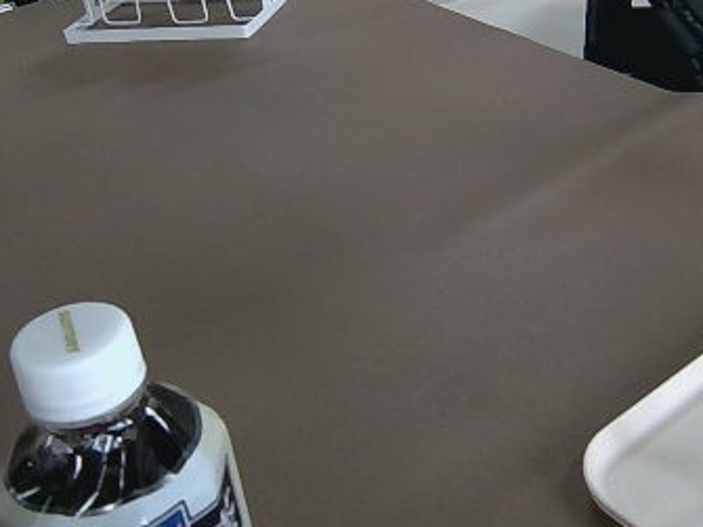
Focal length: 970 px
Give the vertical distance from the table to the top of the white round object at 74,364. 22.1 centimeters
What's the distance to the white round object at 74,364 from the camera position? 23.4 centimeters
